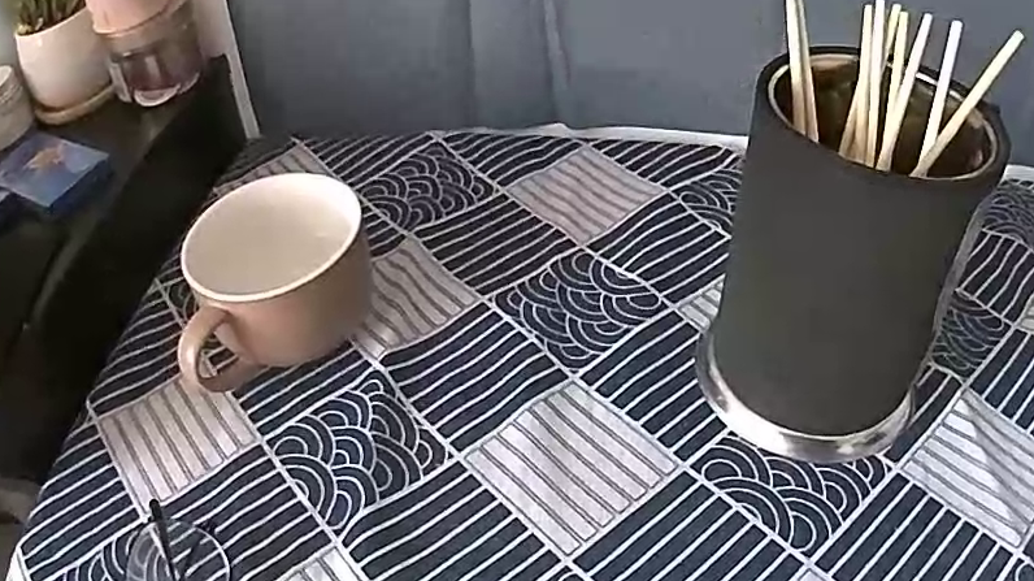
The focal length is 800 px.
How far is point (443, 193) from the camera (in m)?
0.505
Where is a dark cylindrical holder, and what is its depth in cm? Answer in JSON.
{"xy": [843, 252], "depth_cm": 29.9}
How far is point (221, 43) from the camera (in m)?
0.491
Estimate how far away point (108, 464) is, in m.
0.352
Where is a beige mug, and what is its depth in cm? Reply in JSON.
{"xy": [281, 258], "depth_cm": 40.0}
